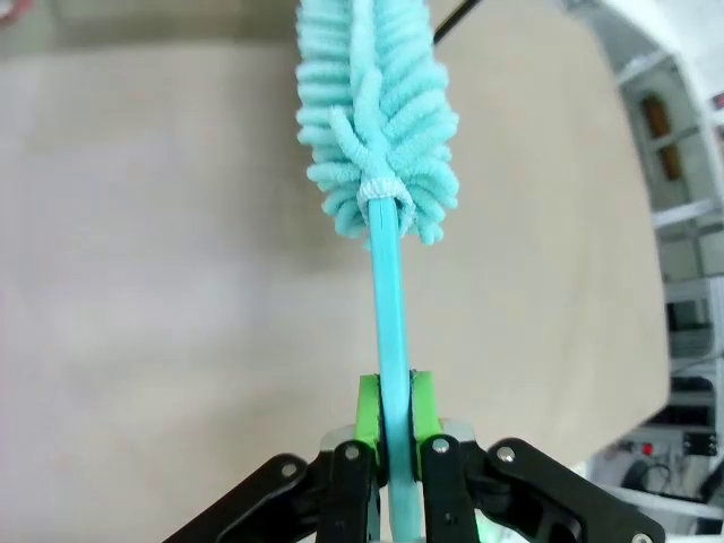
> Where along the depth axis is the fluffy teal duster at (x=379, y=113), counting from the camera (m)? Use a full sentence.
Seen from the camera, the fluffy teal duster at (x=379, y=113) lies at a depth of 0.13 m.
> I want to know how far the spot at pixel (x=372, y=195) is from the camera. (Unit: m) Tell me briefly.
The depth of the spot at pixel (x=372, y=195) is 0.14 m.
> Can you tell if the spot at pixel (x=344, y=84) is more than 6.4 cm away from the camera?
yep
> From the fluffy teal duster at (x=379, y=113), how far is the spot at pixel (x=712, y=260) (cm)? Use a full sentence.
Taking depth into account, the fluffy teal duster at (x=379, y=113) and the spot at pixel (x=712, y=260) are 283 cm apart.
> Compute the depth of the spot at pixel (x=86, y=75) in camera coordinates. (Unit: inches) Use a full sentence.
The z-distance from the camera to the spot at pixel (x=86, y=75) is 9 in.
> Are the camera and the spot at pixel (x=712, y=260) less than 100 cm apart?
nope
